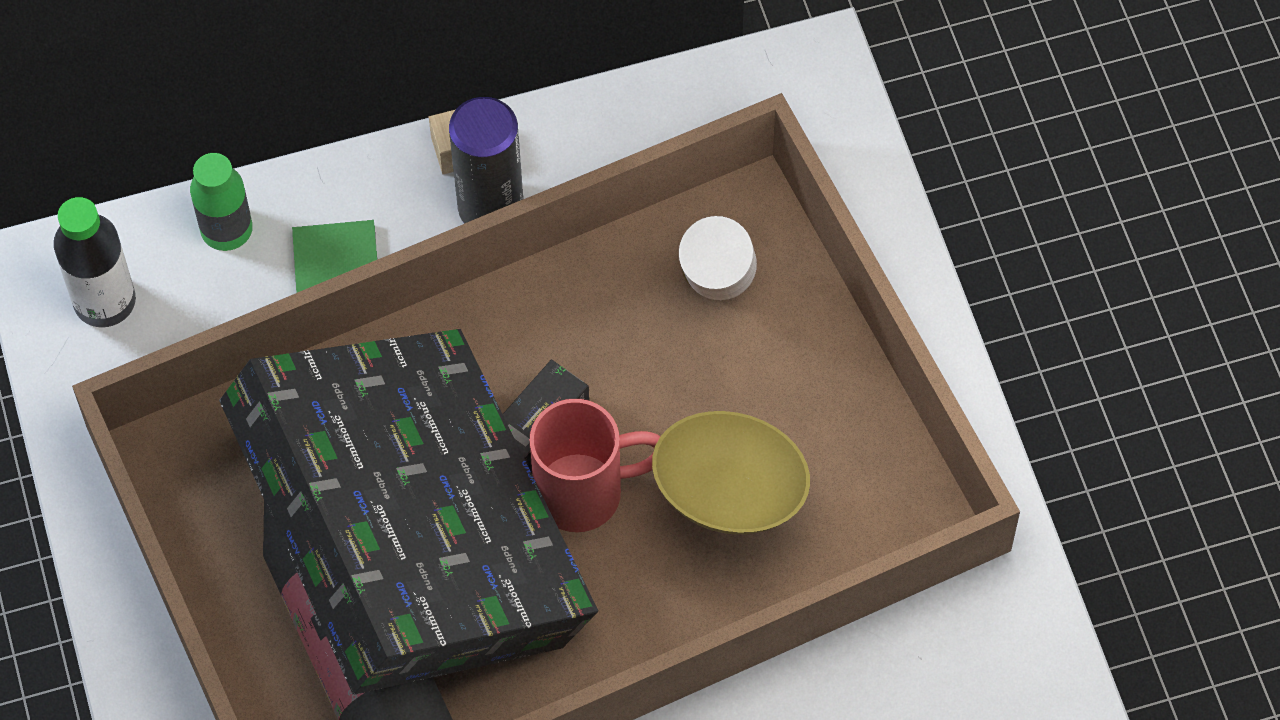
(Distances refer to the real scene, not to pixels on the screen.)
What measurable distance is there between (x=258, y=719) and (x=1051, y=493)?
103.3 cm

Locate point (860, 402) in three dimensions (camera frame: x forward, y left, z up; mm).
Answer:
(2675, -172, -33)

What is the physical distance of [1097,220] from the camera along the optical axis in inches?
136.12

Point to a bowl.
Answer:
(730, 472)

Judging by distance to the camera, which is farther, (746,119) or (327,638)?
(746,119)

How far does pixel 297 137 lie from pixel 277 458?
0.905m

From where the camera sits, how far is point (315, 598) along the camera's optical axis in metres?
2.485

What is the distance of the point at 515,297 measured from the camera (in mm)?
2717

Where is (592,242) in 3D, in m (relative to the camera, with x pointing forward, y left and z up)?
(2.739, 0.038, 0.094)

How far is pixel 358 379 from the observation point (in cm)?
255.5

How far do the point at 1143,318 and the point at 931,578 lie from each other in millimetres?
886

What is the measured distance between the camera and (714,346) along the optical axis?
8.849ft

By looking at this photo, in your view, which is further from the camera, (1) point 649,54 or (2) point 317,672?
(1) point 649,54

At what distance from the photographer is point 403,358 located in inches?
101.93

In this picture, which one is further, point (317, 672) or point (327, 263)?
point (327, 263)

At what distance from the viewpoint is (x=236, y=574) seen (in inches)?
102.89

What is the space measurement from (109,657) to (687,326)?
517 millimetres

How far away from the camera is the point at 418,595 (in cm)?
246.9

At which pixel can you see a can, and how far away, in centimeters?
(485, 157), 263.0 centimeters
